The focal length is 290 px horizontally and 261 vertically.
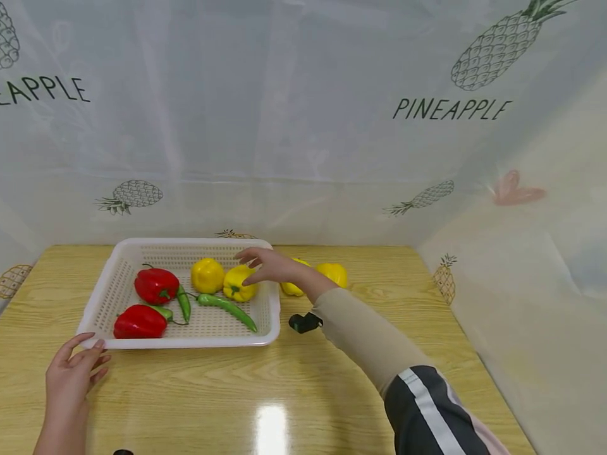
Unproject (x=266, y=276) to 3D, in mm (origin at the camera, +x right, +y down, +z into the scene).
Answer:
(-65, 96, 506)

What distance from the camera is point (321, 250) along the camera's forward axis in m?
0.790

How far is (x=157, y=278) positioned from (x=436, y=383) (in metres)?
0.509

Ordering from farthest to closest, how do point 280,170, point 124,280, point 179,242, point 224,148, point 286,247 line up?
point 286,247
point 179,242
point 124,280
point 280,170
point 224,148

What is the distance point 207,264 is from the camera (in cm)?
60.7

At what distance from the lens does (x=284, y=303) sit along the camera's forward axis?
0.676 meters

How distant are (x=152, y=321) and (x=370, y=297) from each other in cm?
48.4

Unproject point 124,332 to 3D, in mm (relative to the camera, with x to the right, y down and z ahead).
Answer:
(-332, 217, 498)

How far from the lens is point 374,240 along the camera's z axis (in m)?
0.817

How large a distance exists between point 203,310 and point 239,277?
0.381 ft

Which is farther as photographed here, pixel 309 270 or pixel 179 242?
pixel 179 242

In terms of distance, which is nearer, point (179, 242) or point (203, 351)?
point (203, 351)

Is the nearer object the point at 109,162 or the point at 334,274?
the point at 109,162

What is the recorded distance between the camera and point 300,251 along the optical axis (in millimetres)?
768

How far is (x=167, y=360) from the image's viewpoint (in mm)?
522

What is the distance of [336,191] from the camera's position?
23.14 inches

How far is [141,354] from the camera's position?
51.9cm

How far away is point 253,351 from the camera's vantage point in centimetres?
56.2

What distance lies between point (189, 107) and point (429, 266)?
2.355 feet

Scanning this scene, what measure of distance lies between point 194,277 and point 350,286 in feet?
1.219

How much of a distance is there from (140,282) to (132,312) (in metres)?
0.077

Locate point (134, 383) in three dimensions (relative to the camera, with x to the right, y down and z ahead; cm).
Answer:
(-30.2, 31.3, 48.4)

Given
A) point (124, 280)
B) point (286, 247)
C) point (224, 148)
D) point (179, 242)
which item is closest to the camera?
point (224, 148)
